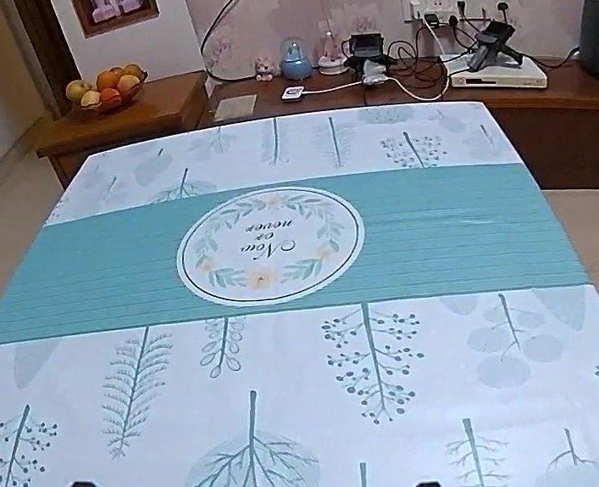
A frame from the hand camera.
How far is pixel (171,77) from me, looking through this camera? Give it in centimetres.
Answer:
174.5 centimetres
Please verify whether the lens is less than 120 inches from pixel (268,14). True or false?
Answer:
True
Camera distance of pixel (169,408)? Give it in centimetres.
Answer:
40.6 centimetres
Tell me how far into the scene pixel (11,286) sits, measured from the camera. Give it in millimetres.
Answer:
592 millimetres
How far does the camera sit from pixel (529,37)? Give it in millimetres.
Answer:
1747 millimetres
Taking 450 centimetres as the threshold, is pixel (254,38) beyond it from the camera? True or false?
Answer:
False
